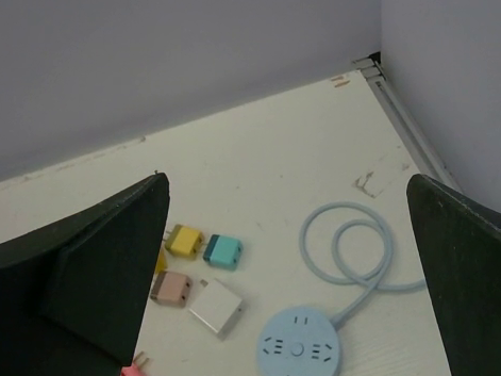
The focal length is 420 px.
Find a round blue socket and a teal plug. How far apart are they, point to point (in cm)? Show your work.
Round blue socket: at (298, 345), depth ≈ 50.7 cm
Teal plug: at (222, 252), depth ≈ 59.4 cm
Gap in the image plane ≈ 13.8 cm
Depth gap = 59.4 - 50.7 = 8.7 cm
Straight-line distance = √(gap in the image plane² + depth gap²) = √(13.8² + 8.7²) = 16.3 cm
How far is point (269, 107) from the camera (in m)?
0.804
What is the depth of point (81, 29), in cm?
66.2
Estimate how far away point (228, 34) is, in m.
0.739
